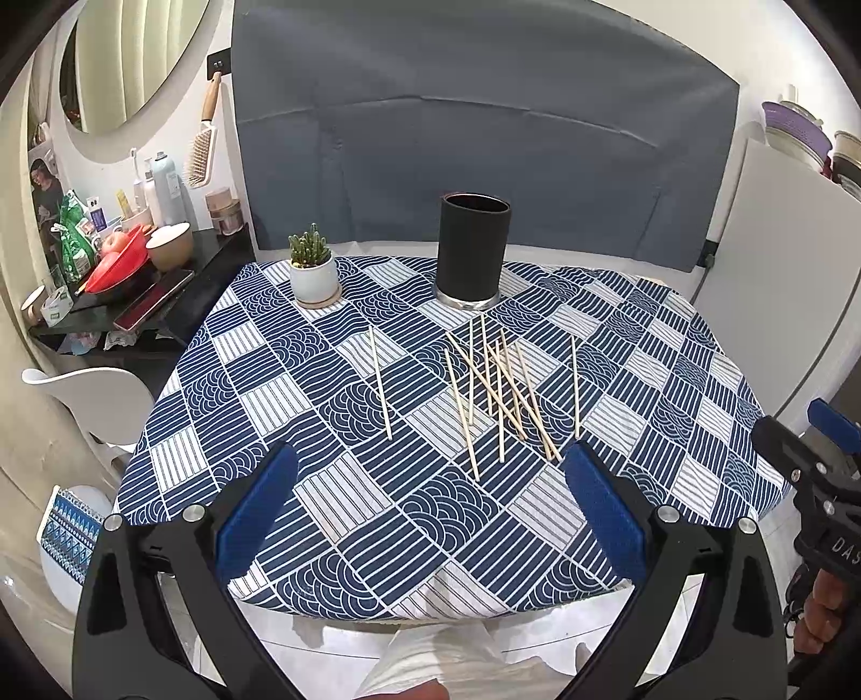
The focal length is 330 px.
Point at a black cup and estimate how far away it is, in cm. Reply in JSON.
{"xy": [473, 222], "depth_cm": 43.6}
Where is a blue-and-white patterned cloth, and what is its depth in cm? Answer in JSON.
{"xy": [387, 531], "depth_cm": 26.9}
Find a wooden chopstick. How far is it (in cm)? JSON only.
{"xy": [452, 377], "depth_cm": 41.1}
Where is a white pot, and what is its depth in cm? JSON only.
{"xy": [312, 285], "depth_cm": 47.8}
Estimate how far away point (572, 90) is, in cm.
45.2
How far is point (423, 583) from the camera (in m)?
0.234
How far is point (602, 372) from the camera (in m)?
0.434
